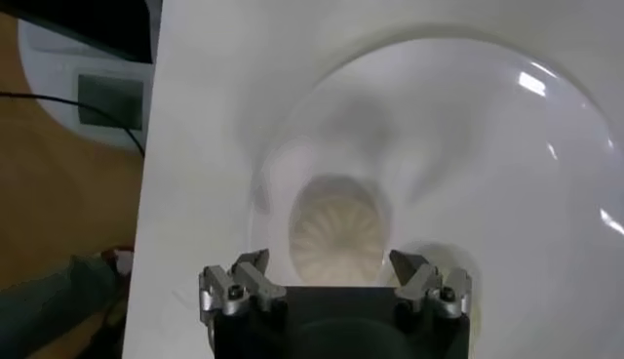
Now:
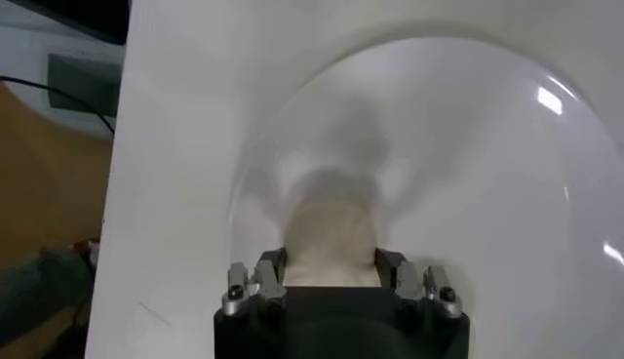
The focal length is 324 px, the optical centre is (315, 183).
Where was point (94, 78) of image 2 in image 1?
[119, 94]
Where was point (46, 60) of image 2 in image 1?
[76, 80]
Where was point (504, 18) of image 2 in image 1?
[502, 18]
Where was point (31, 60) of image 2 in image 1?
[63, 81]
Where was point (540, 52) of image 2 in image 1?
[539, 48]
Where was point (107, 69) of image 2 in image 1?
[132, 86]
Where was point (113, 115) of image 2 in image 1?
[139, 127]
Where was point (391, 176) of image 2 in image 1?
[398, 171]
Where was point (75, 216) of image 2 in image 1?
[102, 225]
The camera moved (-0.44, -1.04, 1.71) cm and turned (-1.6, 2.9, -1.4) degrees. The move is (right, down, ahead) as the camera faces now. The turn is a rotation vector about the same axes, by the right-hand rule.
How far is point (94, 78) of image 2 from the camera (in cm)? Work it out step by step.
Match in image 1: (119, 94)
Lens distortion: small
Corrected for the turn = (119, 94) rotated by (1.6, -2.9, 1.4) degrees = (97, 76)
Parallax in x = 97 - 94 = 3 px, too small to triangulate
Depth ≈ 75.1 cm
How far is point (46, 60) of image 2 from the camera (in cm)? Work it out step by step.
Match in image 1: (76, 80)
Lens distortion: small
Corrected for the turn = (76, 80) rotated by (1.6, -2.9, 1.4) degrees = (50, 59)
Parallax in x = 50 - 46 = 4 px, too small to triangulate
Depth ≈ 74.3 cm
